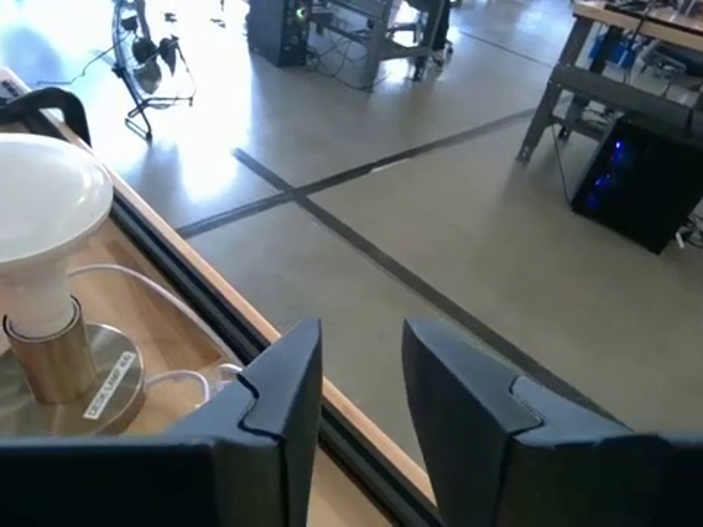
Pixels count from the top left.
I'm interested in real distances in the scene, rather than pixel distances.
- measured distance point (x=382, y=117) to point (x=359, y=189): 3.0 ft
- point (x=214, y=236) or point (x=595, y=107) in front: Point (x=214, y=236)
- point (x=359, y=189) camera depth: 7.3 ft
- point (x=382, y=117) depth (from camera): 9.6 ft
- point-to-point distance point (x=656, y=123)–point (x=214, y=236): 6.4 ft
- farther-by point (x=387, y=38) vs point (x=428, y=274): 4.4 ft
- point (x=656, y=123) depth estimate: 7.0 ft
